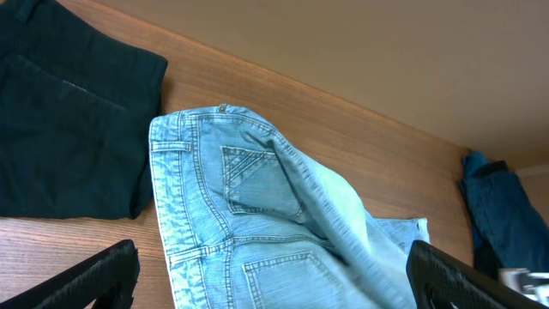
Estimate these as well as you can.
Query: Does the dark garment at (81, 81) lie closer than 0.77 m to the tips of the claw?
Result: Yes.
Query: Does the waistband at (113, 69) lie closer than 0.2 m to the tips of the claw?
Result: No.
